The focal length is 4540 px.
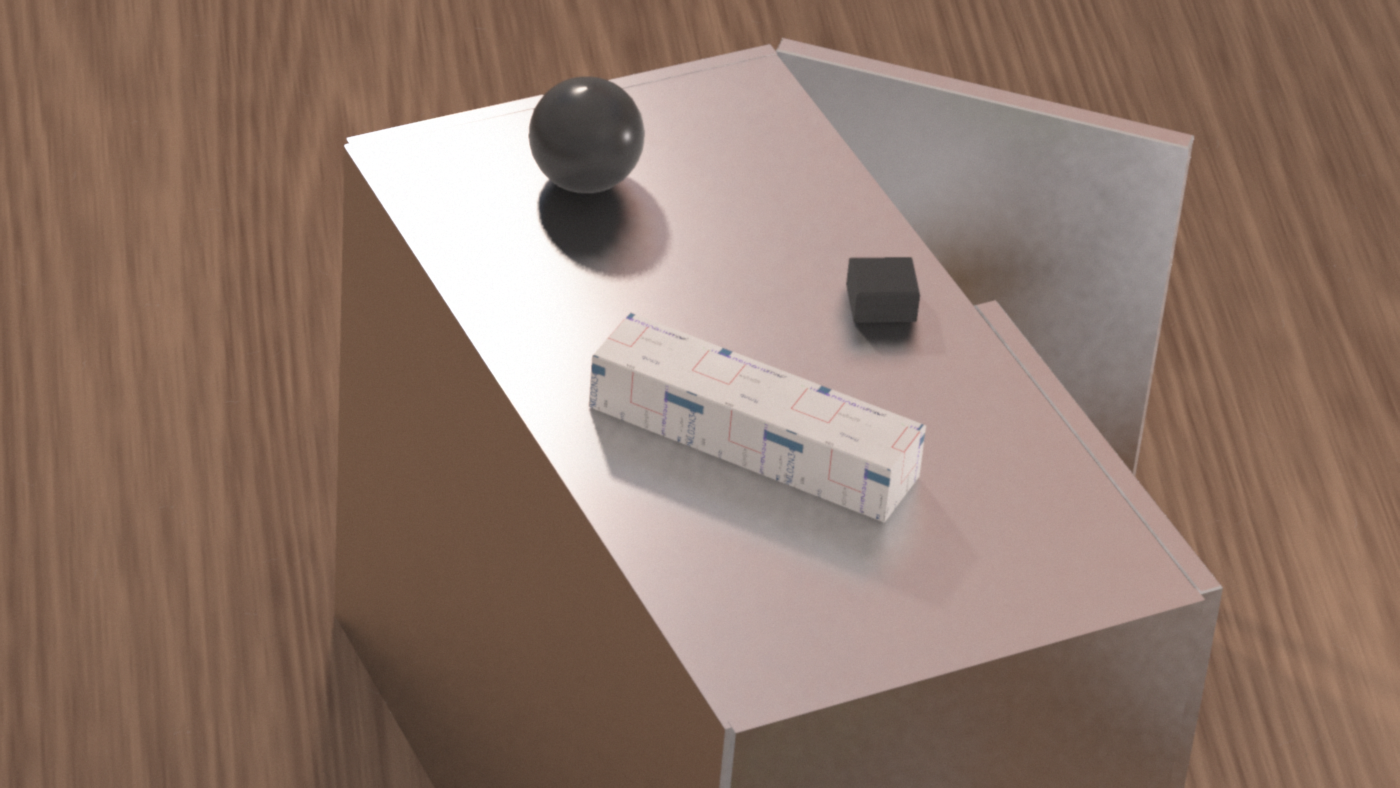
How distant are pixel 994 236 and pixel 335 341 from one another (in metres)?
0.528

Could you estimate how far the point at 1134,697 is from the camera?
2.404 m

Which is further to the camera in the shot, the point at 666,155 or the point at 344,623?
the point at 344,623

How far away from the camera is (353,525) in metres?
2.784

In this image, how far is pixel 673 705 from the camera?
2.342 meters

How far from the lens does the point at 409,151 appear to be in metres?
2.626

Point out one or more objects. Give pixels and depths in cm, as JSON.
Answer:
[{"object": "box", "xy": [757, 416], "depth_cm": 240.9}, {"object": "ball", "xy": [586, 134], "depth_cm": 256.1}]

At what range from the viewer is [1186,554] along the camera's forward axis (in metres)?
2.405

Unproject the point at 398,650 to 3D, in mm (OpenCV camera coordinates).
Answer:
(-183, 156, 2759)

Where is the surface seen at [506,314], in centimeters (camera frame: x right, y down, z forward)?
(-10.7, -4.4, 251.9)

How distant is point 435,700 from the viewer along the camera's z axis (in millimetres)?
2713

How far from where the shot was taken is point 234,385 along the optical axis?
119.26 inches

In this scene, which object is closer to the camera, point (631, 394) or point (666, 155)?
point (631, 394)

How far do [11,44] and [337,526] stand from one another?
2.142ft

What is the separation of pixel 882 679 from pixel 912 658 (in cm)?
2.3

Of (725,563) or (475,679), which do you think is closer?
(725,563)

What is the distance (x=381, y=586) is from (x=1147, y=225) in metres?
0.512

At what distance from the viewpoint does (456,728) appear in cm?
268.8
